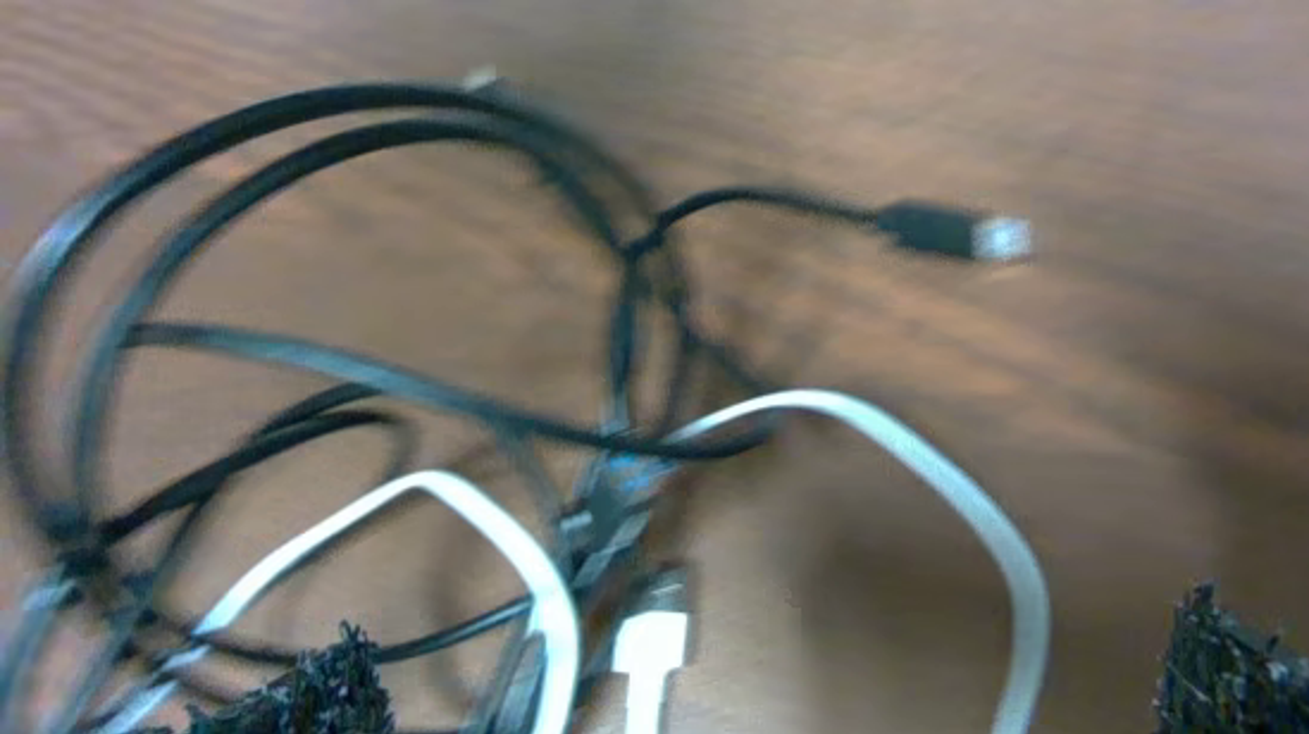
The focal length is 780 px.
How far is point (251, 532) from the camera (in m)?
0.234
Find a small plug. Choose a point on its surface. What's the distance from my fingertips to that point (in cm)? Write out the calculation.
Where the fingertips would meet: at (754, 708), depth: about 9.5 cm
Small plug: at (931, 227), depth: about 23.6 cm
Forward = object depth - fingertip depth = 23.6 - 9.5 = 14.1 cm
Right of the fingertips: about 5.4 cm
Down from the fingertips: about -9.5 cm
Total distance = sqrt(forward^2 + right^2 + down^2) = sqrt(14.1^2 + 5.4^2 + (-9.5)^2) = 17.8 cm
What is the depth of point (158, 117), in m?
0.317
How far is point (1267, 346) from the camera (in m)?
0.206
